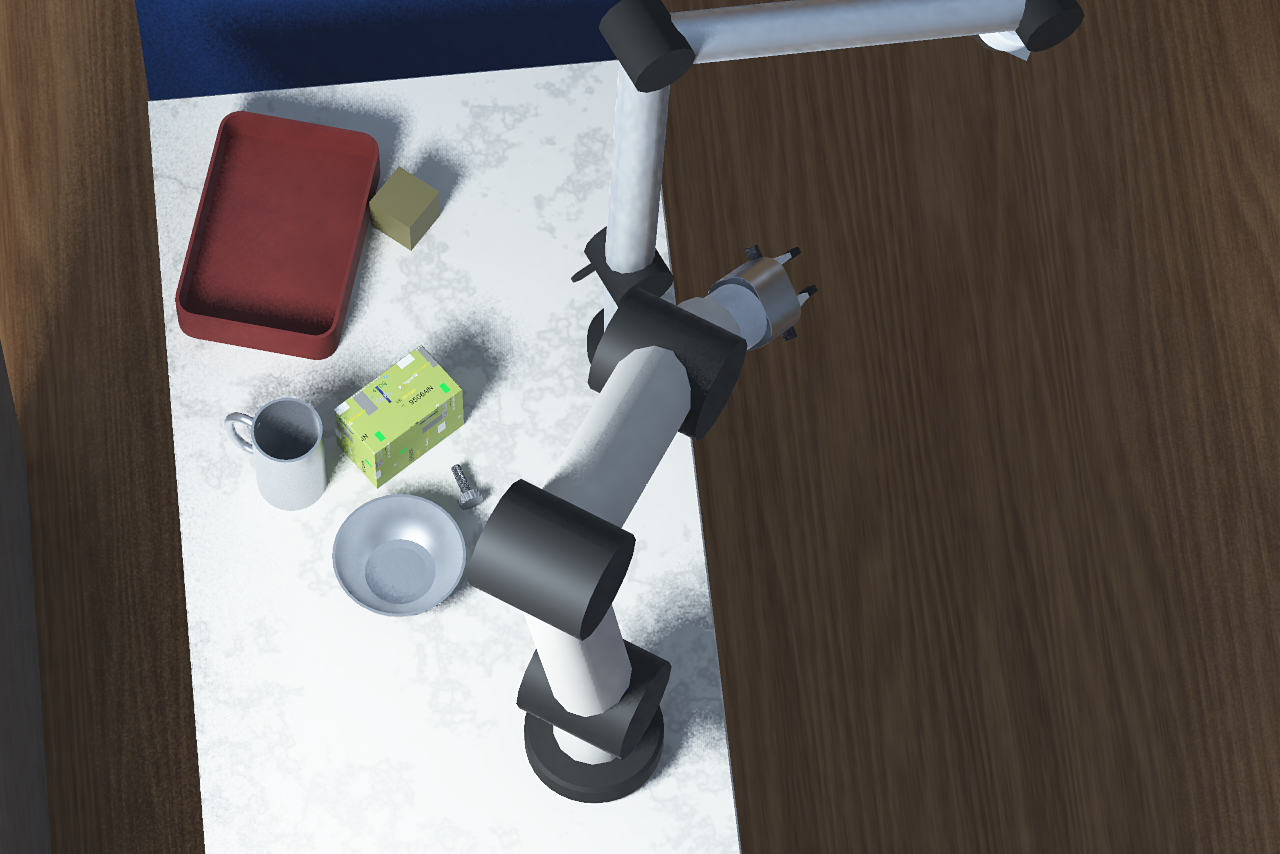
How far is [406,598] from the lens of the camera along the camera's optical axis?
5604mm

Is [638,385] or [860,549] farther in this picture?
[860,549]

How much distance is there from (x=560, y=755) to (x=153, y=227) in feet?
4.703

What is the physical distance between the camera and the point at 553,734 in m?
5.511

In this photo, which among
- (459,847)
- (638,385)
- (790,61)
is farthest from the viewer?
(790,61)

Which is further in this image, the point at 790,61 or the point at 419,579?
the point at 790,61

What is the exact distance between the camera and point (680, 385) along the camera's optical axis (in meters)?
5.189

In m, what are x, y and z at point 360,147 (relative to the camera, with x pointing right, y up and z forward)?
(-0.283, 0.283, 5.798)

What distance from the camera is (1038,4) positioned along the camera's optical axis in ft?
17.250

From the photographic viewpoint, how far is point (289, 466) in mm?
5555

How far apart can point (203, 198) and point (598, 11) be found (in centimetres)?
62.9

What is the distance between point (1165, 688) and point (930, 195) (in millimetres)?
678

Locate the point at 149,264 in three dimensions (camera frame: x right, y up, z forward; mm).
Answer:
(-575, 190, 6709)

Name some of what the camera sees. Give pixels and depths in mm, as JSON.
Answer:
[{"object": "tray", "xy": [278, 235], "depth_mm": 5775}, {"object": "mug", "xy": [285, 452], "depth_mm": 5671}]

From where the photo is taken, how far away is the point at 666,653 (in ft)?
18.327

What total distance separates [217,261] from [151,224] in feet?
3.224

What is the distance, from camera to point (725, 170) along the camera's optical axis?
22.201ft

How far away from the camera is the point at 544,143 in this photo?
5.826 m
